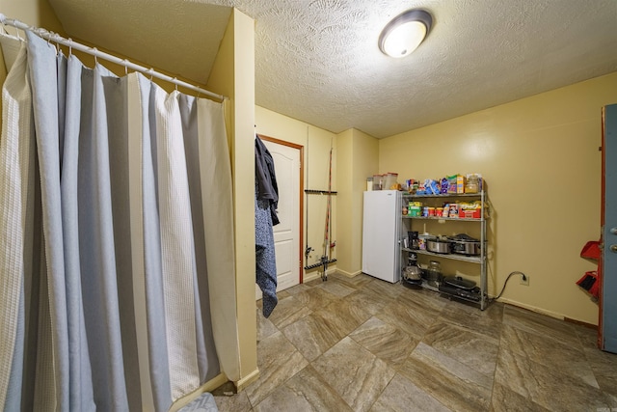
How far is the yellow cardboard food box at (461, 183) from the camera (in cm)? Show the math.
Endpoints: (460, 175), (460, 193)
Real size ≈ 21.4 cm
Size in the image = 193 - 175 = 18 px
Focal length ≈ 180 px
Distance = focal length × real size / size in the image = 180 × 21.4 / 18 = 214.0 cm
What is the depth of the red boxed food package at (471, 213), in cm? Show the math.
Endpoints: (458, 213), (481, 213)
Real size ≈ 25.4 cm
Size in the image = 481 - 458 = 23 px
Distance = focal length × real size / size in the image = 180 × 25.4 / 23 = 198.8 cm
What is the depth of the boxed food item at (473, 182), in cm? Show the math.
Endpoints: (473, 173), (473, 193)
Real size ≈ 22.4 cm
Size in the image = 193 - 173 = 20 px
Distance = focal length × real size / size in the image = 180 × 22.4 / 20 = 201.6 cm
